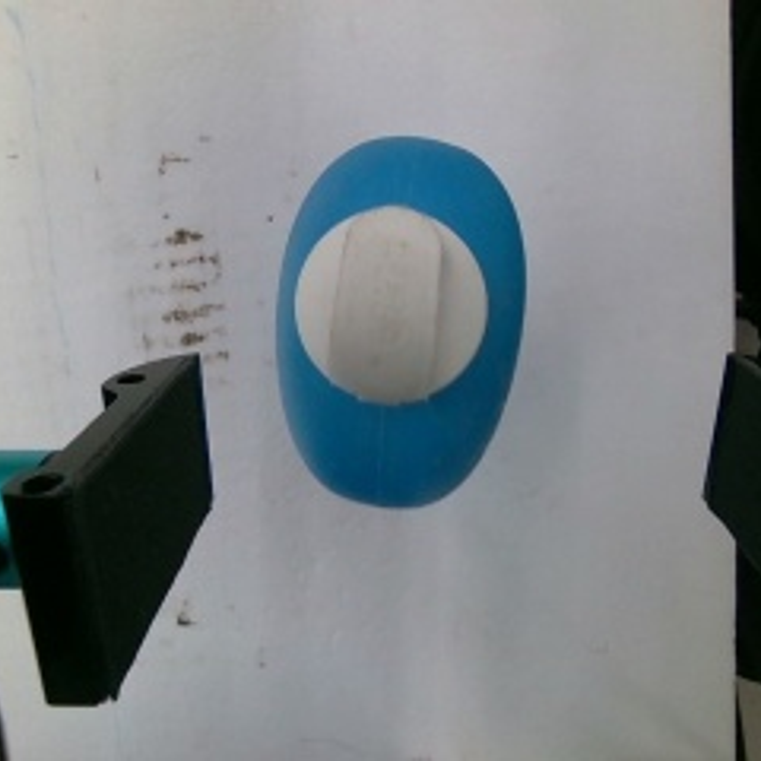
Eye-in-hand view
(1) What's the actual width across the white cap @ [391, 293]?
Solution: 32 millimeters
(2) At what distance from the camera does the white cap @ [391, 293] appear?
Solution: 110 millimeters
